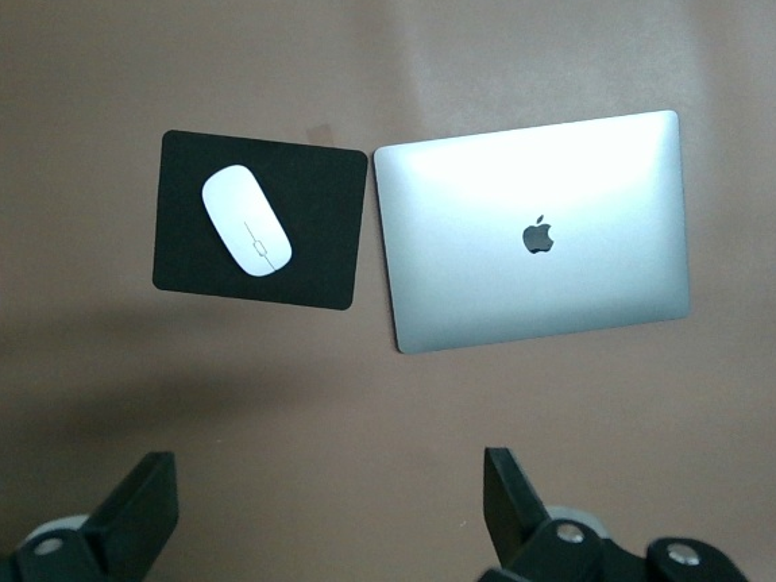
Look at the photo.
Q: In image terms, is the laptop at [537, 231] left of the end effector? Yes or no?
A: no
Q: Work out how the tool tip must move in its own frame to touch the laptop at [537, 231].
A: 18.1 centimeters to the right / 6.3 centimeters up / 36.5 centimeters forward
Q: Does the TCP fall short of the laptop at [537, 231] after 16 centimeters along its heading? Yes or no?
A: yes
